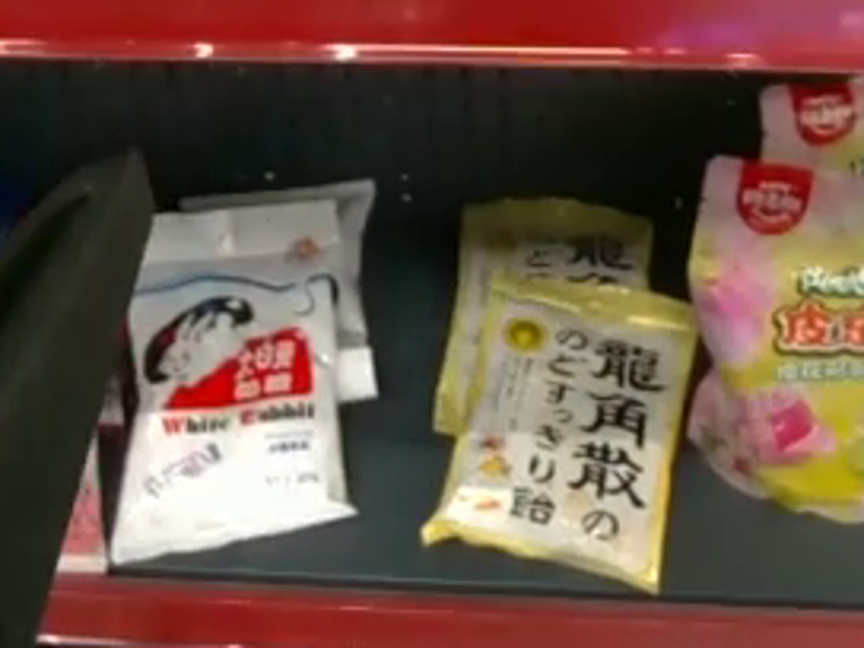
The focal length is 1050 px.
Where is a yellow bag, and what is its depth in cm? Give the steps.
Pixel: (554, 497)
Endpoints: (470, 402), (675, 447)
Apparent size = sqrt((675 - 470)**2 + (447 - 402)**2) = 210 px
Physical size ~ 12.2 cm
Distance from the camera = focal length * physical size / apparent size = 1050 * 12.2 / 210 = 61.0 cm
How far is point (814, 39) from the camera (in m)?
0.26
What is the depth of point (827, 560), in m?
0.58
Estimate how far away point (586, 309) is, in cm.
67.0
